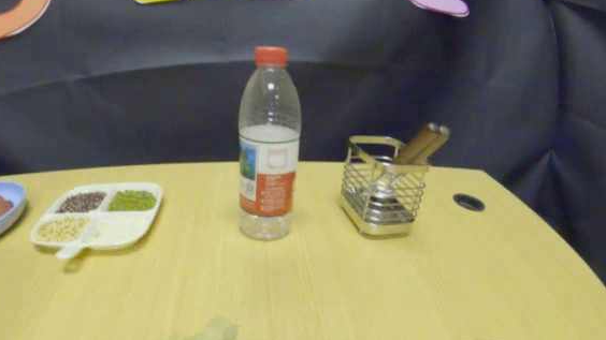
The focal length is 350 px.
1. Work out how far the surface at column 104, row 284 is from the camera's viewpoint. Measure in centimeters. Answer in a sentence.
In this image, the depth of the surface at column 104, row 284 is roughly 27.6 centimeters.
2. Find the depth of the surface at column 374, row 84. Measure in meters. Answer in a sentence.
The depth of the surface at column 374, row 84 is 0.747 meters.
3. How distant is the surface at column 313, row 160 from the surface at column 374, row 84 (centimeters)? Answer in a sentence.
distance from the surface at column 374, row 84 to the surface at column 313, row 160 is roughly 24.9 centimeters
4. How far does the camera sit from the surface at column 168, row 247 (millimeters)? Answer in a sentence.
The surface at column 168, row 247 sits 353 millimeters from the camera.
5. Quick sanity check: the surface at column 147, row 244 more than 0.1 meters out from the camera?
yes
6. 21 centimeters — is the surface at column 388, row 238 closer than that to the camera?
no
